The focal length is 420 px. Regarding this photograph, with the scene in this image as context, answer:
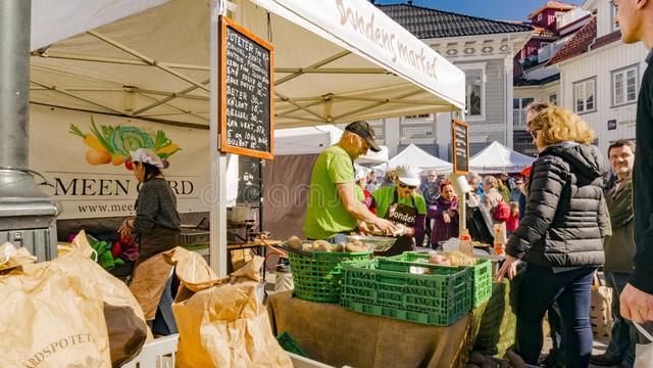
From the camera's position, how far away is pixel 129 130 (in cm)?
634

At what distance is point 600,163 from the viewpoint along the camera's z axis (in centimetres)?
282

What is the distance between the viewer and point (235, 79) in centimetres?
231

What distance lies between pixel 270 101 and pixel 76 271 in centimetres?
170

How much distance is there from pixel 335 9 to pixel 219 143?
141 centimetres

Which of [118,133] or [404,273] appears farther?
[118,133]

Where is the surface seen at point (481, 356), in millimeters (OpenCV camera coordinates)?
(900, 1001, 2426)

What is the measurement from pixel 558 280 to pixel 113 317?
8.71 feet

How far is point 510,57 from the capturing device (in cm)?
2025

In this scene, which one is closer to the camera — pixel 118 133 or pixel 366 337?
pixel 366 337

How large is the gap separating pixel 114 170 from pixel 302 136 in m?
3.25

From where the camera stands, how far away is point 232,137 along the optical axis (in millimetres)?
2254

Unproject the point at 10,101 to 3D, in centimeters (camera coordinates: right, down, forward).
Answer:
(-118, -31, 155)

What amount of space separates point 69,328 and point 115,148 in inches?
223

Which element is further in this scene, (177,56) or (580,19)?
(580,19)

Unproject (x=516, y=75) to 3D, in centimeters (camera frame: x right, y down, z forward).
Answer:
(1363, -778, 2983)

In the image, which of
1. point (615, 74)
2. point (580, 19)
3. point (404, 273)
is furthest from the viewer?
point (580, 19)

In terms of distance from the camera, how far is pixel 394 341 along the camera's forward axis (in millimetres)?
2174

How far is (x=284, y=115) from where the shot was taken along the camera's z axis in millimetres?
6367

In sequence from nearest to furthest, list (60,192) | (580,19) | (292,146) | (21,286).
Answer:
(21,286)
(60,192)
(292,146)
(580,19)

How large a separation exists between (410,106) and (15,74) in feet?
15.7

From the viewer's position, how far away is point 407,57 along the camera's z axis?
3.96m

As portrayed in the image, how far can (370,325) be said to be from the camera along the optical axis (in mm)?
2258
